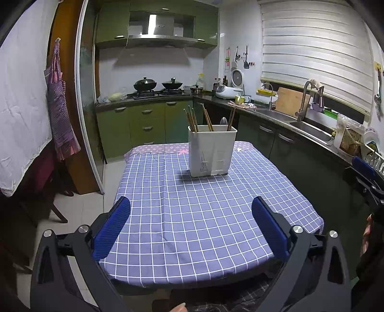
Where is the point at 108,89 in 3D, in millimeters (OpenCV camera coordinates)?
(-1218, -1024, 1795)

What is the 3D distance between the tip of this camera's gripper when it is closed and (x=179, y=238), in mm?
220

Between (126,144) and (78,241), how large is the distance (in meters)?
1.974

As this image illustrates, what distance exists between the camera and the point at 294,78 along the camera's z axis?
112.8 centimetres

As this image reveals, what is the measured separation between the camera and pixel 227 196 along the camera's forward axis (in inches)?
16.31

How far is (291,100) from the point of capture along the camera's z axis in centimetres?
117.2

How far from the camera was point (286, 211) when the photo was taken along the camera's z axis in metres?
0.348

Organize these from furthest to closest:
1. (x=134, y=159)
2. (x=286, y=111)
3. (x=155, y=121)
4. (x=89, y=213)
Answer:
1. (x=155, y=121)
2. (x=286, y=111)
3. (x=89, y=213)
4. (x=134, y=159)

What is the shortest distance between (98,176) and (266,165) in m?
1.409

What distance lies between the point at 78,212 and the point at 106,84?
69.40 inches

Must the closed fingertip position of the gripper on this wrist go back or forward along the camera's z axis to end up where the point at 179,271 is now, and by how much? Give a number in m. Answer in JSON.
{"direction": "forward", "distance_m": 0.091}

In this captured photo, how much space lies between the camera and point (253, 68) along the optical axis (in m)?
1.524

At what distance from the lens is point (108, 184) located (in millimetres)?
1489

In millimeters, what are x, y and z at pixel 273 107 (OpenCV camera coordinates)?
(903, -547, 1364)

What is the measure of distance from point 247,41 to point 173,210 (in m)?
2.171

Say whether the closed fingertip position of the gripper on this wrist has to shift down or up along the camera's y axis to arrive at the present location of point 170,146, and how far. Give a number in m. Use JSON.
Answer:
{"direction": "up", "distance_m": 0.087}

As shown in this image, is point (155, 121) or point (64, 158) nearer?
point (64, 158)

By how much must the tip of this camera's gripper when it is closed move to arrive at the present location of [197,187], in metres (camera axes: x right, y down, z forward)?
(0.022, 0.058, 0.318)

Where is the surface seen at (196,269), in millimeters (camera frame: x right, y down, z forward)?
(13, 219, 227)

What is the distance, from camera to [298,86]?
1112 mm

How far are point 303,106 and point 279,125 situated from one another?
46.9 cm

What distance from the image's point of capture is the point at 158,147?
688 millimetres

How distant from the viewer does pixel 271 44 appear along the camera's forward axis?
3.910ft

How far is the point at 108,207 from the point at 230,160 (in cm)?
124.9

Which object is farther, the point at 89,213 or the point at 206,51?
the point at 206,51

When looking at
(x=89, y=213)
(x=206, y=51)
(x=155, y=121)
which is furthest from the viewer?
(x=206, y=51)
